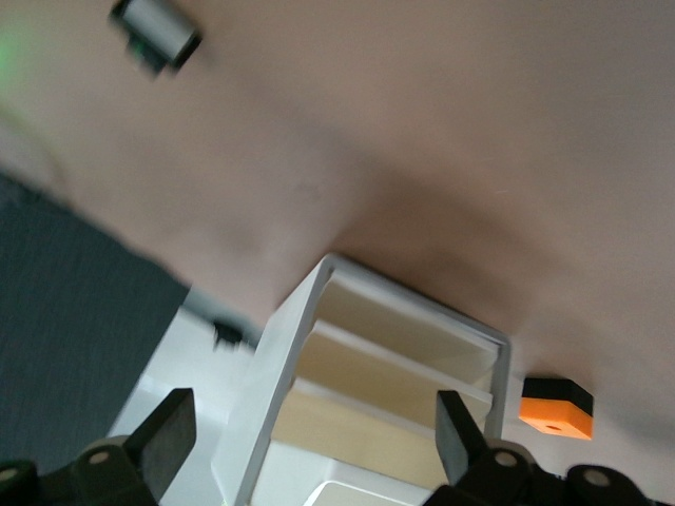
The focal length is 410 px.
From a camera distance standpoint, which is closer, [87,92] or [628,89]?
[628,89]

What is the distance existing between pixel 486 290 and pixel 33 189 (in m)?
0.728

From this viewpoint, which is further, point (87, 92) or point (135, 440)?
point (87, 92)

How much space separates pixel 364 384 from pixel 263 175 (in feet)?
0.881

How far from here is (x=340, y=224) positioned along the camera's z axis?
441 mm

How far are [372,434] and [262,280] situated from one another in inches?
12.49

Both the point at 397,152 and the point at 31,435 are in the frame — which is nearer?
the point at 397,152

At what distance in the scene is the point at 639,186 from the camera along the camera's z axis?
27.1 centimetres

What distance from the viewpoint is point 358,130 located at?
0.314 m

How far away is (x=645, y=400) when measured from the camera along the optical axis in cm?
56.4

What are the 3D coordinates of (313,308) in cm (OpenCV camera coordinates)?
(-3.1, 5.7, 46.2)

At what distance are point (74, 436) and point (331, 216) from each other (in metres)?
2.680

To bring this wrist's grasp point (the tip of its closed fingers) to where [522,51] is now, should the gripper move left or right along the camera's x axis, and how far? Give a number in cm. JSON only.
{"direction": "right", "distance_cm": 11.0}

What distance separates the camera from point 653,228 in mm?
297

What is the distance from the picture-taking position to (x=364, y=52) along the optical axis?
256mm

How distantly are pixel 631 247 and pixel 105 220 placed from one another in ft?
2.385

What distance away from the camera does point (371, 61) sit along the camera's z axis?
0.260 meters

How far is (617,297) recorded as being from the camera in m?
0.385

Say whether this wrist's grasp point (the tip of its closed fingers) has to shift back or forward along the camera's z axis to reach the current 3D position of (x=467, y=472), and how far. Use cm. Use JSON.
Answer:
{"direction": "back", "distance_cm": 6.1}

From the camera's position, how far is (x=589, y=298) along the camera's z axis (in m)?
0.401

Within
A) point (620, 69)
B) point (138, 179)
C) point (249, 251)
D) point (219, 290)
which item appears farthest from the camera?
point (219, 290)

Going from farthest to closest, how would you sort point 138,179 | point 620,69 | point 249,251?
point 249,251 → point 138,179 → point 620,69

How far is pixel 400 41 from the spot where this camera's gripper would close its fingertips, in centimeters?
21.1

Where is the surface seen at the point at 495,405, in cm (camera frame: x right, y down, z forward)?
(19.3, 18.5, 50.8)

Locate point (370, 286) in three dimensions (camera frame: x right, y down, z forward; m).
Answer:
(0.036, 0.035, 0.500)

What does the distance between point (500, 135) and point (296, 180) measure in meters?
0.197

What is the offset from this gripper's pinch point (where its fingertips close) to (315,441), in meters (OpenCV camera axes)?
(-0.017, 0.135, 0.274)
